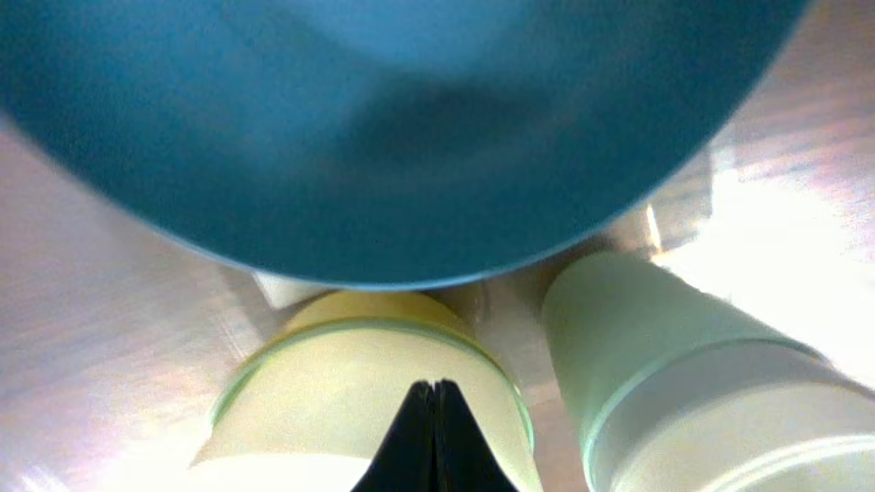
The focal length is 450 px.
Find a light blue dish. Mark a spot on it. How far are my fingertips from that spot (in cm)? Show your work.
Where the fingertips would meet: pixel (434, 404), depth ≈ 9.5 cm
Light blue dish: pixel (375, 144), depth ≈ 15.2 cm
Ahead = object depth - fingertip depth = 15.2 - 9.5 = 5.7 cm
Right of the fingertips ≈ -2.1 cm
Down from the fingertips ≈ -6.9 cm
Distance = √(ahead² + right² + down²) = √(5.7² + (-2.1)² + (-6.9)²) = 9.2 cm
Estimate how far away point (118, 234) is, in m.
0.190
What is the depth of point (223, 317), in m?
0.209
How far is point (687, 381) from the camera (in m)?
0.110
